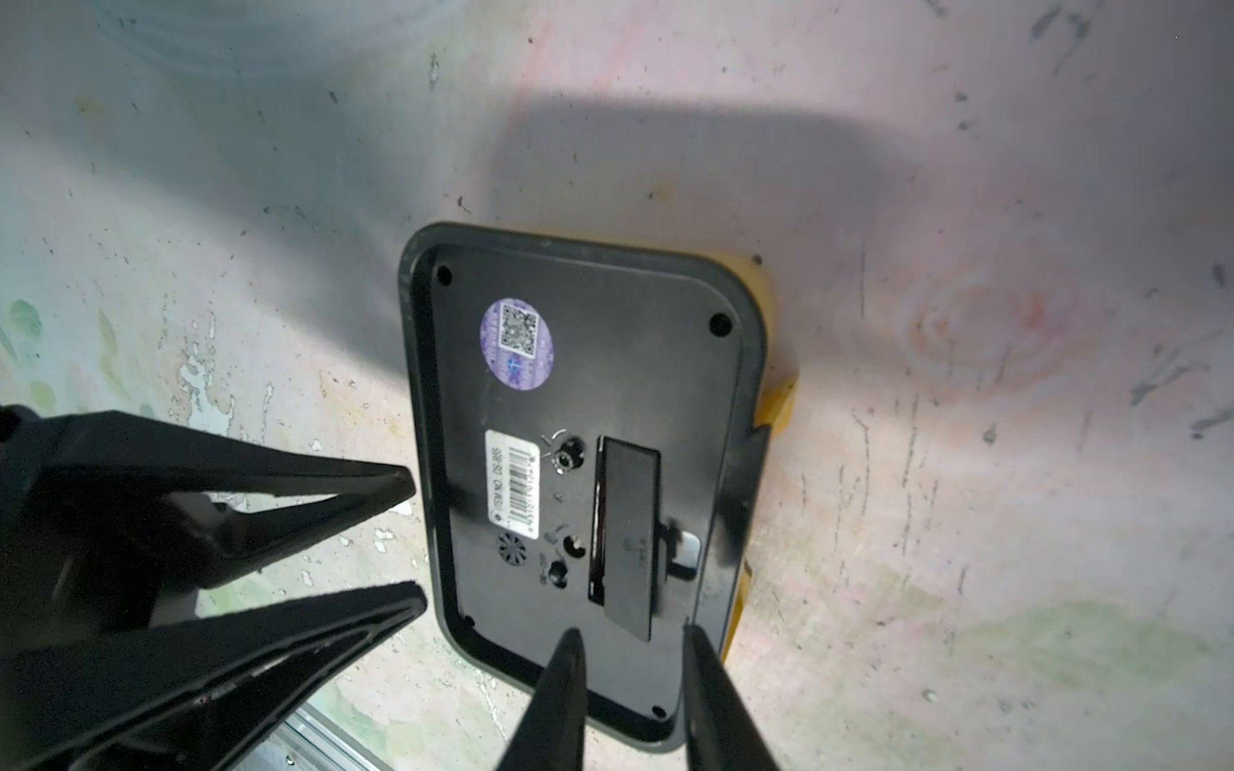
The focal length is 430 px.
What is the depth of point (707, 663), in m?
0.081
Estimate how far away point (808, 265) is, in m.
0.119
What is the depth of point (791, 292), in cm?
12.3
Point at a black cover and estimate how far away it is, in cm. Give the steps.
Pixel: (624, 527)
Edges: (603, 539), (655, 539)
Size in the image = 655 - 603 = 52 px
Actual size ≈ 1.6 cm
Depth = focal length × actual size / size in the image = 430 × 1.6 / 52 = 13.2 cm
